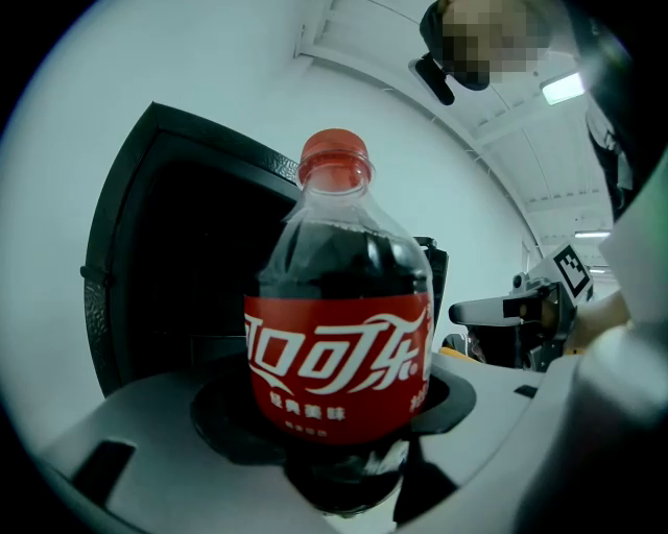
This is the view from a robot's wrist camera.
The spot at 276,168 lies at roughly 10.7 cm from the camera.
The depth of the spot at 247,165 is 9.3 cm.
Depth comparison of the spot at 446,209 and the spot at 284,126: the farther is the spot at 446,209.
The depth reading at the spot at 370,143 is 95.9 cm.
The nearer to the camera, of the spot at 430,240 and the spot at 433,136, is the spot at 430,240.
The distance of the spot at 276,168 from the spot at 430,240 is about 25.5 cm.
